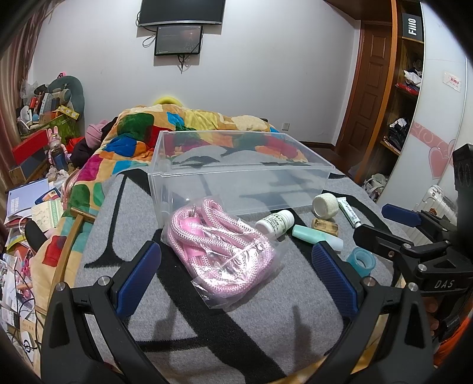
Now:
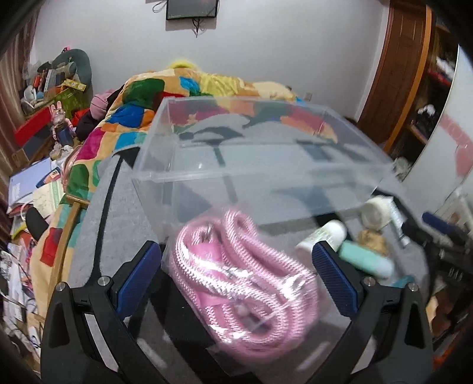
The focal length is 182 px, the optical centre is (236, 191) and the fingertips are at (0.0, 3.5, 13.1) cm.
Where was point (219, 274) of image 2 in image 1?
[199, 234]
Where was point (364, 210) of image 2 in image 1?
[314, 204]
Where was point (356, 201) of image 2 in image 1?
[310, 201]
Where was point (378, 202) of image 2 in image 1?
[323, 195]
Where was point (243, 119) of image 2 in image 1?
[222, 149]
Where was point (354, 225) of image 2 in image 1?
[307, 216]
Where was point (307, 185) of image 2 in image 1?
[267, 191]
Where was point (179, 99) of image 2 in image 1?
[170, 132]
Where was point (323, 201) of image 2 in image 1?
[281, 201]
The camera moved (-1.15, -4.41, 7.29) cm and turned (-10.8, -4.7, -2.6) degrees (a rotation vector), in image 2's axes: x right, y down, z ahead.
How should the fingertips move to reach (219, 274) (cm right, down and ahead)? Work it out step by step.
In image 1: (199, 234)
Lens distortion: small
With the camera's turn undone = (199, 234) rotated by (10.8, 4.7, 2.6) degrees = (214, 197)
Shift in y = 197 − 274 = -77 px
Pixels from centre = 197 − 191 = 6 px
Depth = (focal length × move down − pixels from centre × move ahead) / shift = (182 × (-4.41) − 6 × 7.29) / (-77) = (-802.62 − 43.74) / (-77) = -846.36 / (-77) = 11.0 cm
Right of the camera ≈ -1.1 cm
Down from the camera ≈ 5.5 cm
Offset = (right, down, depth) − fingertips = (-1.1, 5.5, 11.0) − (0.0, 3.5, 13.1) = (-1.1, 2.0, -2.1) cm
If I closed now, would that point be between the fingertips? maybe
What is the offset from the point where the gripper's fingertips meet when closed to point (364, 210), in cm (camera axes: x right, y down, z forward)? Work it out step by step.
In image 1: (314, 204)
Lens distortion: significant, but it mostly cancels in the depth
With the camera's turn undone = (314, 204) rotated by (10.8, 4.7, 2.6) degrees = (333, 173)
Shift in y = 173 − 210 = -37 px
Pixels from centre = 173 − 191 = -18 px
Depth = (focal length × move down − pixels from centre × move ahead) / shift = (182 × (-4.41) − (-18) × 7.29) / (-37) = (-802.62 − (-131.22)) / (-37) = -671.4 / (-37) = 18.1 cm
Right of the camera ≈ 15.6 cm
Down from the camera ≈ 2.4 cm
Offset = (right, down, depth) − fingertips = (15.6, 2.4, 18.1) − (0.0, 3.5, 13.1) = (15.6, -1.1, 5.0) cm
If I closed now, would that point be between the fingertips? no
